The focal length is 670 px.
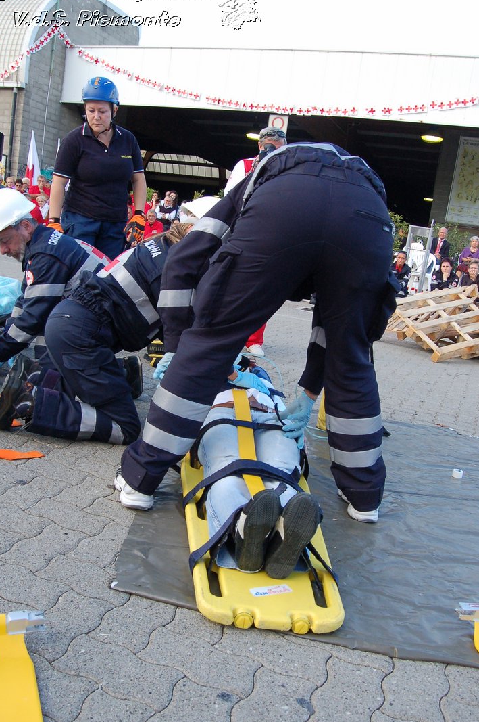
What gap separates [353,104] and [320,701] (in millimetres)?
15363

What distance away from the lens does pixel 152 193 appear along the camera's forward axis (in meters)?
18.6

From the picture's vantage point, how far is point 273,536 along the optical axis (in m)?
2.20

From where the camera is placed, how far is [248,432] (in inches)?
114

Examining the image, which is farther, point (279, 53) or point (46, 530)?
point (279, 53)

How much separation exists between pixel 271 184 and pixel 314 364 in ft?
3.18

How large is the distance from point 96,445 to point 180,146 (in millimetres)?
24130

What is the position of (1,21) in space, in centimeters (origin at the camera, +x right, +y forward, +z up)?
(-694, 1960, 986)

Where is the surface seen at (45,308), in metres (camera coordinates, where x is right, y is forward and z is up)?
(-1.08, 3.72, 0.29)

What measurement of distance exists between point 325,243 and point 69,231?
114 inches

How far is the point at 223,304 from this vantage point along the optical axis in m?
2.54

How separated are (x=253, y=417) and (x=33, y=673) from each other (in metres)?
1.57

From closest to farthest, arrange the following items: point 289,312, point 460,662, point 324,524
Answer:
point 460,662 → point 324,524 → point 289,312

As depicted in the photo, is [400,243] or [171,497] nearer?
[171,497]

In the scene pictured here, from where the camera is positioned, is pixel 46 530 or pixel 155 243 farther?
pixel 155 243

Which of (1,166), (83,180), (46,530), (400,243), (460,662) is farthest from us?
(1,166)

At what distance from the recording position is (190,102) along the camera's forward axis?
17.2 metres

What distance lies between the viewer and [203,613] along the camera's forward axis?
2086mm

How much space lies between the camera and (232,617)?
2.06 m

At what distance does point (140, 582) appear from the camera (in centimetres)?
224

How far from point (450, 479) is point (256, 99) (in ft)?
47.7

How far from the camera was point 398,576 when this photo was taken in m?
2.58

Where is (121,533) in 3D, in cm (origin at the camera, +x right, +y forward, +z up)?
(-46, 260, -68)
